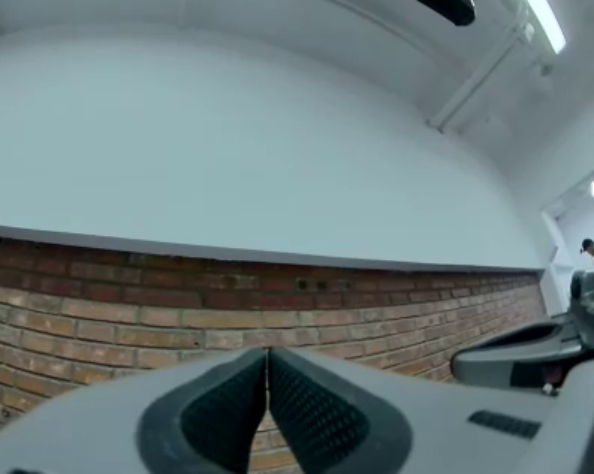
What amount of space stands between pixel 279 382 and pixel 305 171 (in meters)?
0.772

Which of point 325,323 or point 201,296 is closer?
point 201,296

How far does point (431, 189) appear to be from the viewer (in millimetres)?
1185

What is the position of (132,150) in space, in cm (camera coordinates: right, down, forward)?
(-49.4, -27.1, 55.6)

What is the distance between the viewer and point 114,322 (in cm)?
46.6

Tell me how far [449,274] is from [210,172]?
50.93 inches

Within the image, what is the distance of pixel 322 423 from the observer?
0.226 ft

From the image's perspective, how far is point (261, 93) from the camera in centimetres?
95.4

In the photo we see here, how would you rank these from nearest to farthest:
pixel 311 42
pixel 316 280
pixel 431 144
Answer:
pixel 316 280, pixel 311 42, pixel 431 144

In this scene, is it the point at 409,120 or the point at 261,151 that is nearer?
the point at 261,151

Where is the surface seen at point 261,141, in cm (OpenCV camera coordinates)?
(-12.6, -35.4, 78.7)

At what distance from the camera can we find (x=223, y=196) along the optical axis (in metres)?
0.616

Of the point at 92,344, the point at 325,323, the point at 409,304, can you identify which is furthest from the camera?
the point at 409,304

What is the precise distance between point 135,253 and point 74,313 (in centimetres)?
24.9

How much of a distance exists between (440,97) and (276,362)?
2.681 metres

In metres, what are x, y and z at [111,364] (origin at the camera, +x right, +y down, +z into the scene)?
(-0.465, 0.332, 0.417)

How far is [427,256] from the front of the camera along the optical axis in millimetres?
890

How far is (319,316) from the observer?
72.9 centimetres

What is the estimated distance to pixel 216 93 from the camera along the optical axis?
32.71 inches

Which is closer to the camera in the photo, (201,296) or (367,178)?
(201,296)

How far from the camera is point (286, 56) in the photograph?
1329 mm

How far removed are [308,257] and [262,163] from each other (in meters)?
0.351

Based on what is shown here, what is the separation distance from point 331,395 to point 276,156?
31.20 inches
